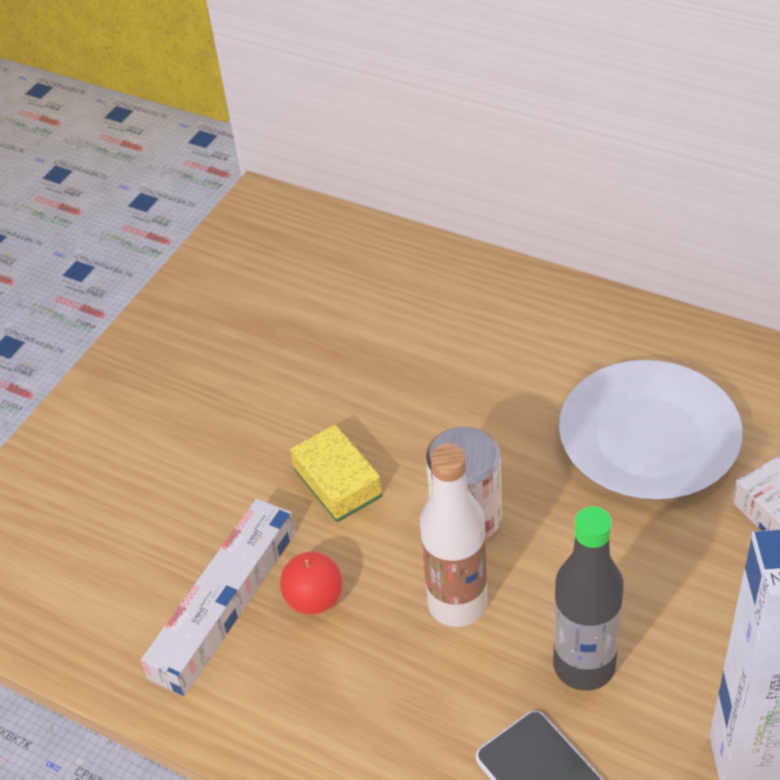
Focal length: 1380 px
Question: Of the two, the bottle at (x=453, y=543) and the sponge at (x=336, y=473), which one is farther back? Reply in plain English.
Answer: Given the bottle at (x=453, y=543) and the sponge at (x=336, y=473), the farther one from the lens is the sponge.

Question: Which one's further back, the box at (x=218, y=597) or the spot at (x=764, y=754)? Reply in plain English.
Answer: As for the box at (x=218, y=597) and the spot at (x=764, y=754), the farther away is the box at (x=218, y=597).

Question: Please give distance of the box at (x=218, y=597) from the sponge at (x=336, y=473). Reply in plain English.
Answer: A straight line from the box at (x=218, y=597) to the sponge at (x=336, y=473) would be 0.19 meters long.

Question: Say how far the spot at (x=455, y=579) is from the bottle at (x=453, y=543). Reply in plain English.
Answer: The distance from the spot at (x=455, y=579) to the bottle at (x=453, y=543) is 0.06 meters.

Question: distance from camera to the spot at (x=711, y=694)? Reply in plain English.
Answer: The range from the camera to the spot at (x=711, y=694) is 1.29 meters.

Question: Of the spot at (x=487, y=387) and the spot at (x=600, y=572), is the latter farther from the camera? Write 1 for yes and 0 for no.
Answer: 0

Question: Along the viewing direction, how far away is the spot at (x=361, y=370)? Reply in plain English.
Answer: The spot at (x=361, y=370) appears at a camera distance of 1.60 meters.

